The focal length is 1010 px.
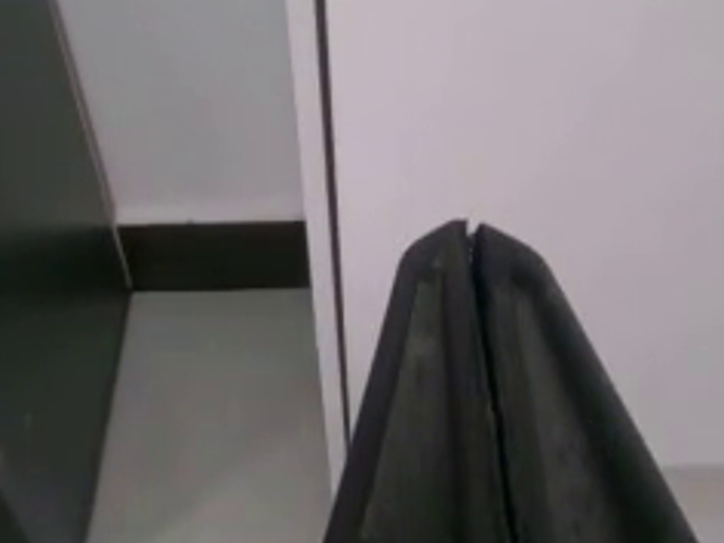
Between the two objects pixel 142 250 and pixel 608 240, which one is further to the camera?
pixel 142 250

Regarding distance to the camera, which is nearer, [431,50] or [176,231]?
[431,50]

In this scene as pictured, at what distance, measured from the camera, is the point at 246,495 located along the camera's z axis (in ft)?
2.166

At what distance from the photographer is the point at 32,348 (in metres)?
0.569

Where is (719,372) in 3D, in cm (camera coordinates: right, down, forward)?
(17.0, 4.9, 47.1)

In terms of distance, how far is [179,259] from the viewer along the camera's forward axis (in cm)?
76.2

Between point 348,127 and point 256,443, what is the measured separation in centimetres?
36.8

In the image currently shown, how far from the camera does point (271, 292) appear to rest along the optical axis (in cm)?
78.0

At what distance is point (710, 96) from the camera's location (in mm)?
352

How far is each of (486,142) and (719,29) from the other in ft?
0.293

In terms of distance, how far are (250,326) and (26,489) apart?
0.242 meters

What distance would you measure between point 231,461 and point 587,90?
1.357 ft

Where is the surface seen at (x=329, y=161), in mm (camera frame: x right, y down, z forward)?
(-12, -42, 385)

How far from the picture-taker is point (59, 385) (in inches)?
24.13

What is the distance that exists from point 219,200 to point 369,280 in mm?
318

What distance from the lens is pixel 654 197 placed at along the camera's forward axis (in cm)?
38.8

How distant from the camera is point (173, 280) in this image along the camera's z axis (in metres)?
0.777

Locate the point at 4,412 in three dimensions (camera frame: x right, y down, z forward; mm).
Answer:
(-186, 74, 525)

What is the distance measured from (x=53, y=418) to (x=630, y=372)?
33.7 centimetres

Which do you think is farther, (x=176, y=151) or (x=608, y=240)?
(x=176, y=151)

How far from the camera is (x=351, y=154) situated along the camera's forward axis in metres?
0.379
